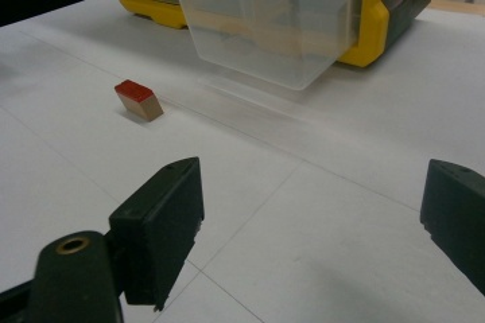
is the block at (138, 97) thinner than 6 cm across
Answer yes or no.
Yes.

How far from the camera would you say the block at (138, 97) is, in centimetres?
Its depth is about 22.8 cm.

